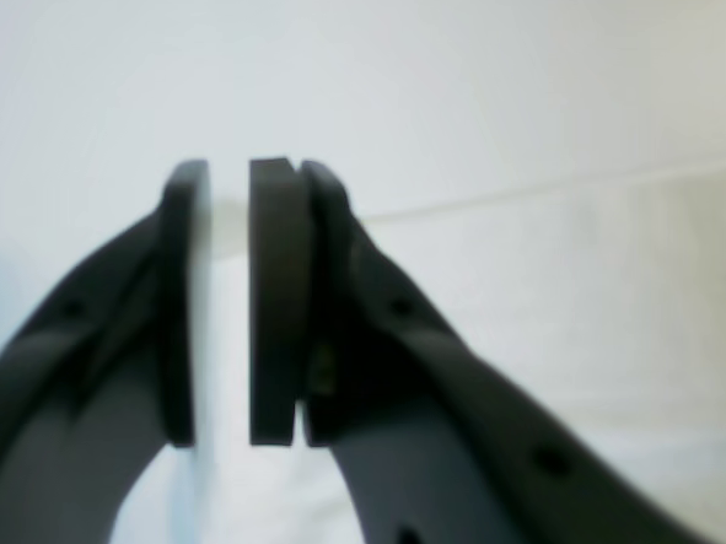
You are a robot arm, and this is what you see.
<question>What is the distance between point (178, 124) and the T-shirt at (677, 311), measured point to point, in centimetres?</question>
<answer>about 16.5 cm</answer>
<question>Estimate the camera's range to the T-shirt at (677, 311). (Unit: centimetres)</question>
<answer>about 21.9 cm</answer>
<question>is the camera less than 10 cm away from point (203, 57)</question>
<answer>no</answer>
